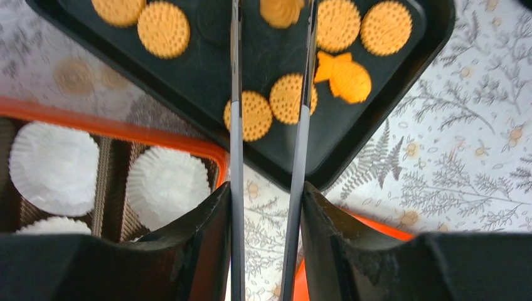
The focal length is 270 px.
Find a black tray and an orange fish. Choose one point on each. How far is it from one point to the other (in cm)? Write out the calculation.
Black tray: at (187, 81), depth ≈ 27.3 cm
Orange fish: at (346, 74), depth ≈ 26.0 cm
Gap across the image ≈ 15.7 cm
Depth gap = 27.3 − 26.0 = 1.3 cm
Straight-line distance = √(gap across the image² + depth gap²) = √(15.7² + 1.3²) = 15.8 cm
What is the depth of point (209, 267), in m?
0.081
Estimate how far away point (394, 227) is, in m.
0.313
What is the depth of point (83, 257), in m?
0.033
